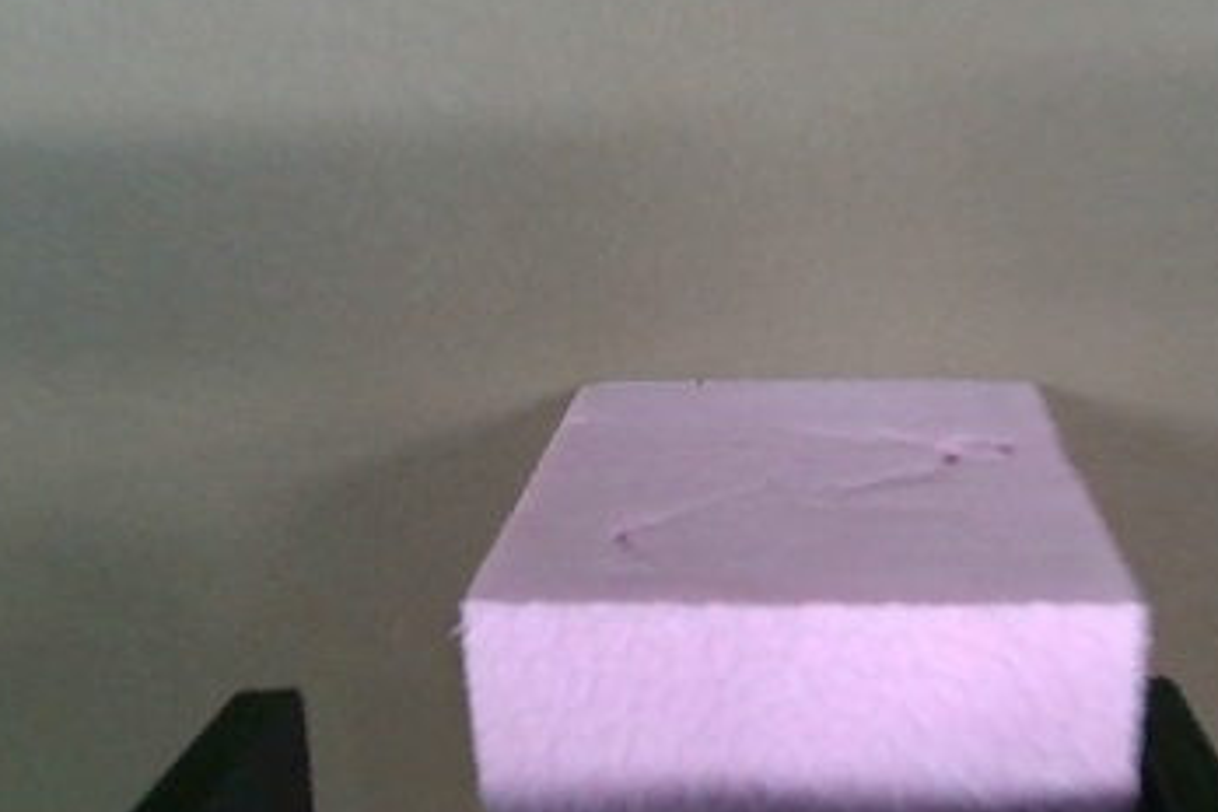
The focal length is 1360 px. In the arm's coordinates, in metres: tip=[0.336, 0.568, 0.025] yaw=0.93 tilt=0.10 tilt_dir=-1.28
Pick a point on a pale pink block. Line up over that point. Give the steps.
Pale pink block: at (796, 677)
Going straight down, the gripper lands at: (713, 701)
Gap right in the picture ≈ 0.012 m
Gap up in the picture ≈ 0.024 m
Picture right, in the arm's axes = (cos(yaw), sin(yaw)) = (cos(0.93), sin(0.93)) = (0.598, 0.802)
Picture up, in the arm's axes = (-sin(yaw), cos(yaw)) = (-0.802, 0.598)
Move = gap right × picture right + gap up × picture up = 0.012 × (0.598, 0.802) + 0.024 × (-0.802, 0.598) = (-0.012, 0.024) m
Goal = tip + move = (0.336, 0.568) + (-0.012, 0.024) = (0.324, 0.592) m
Distance to move = √((-0.012)² + 0.024²) = 0.027 m
Already lined up (within 0.02 m)? 0.027 ≥ 0.02, so no
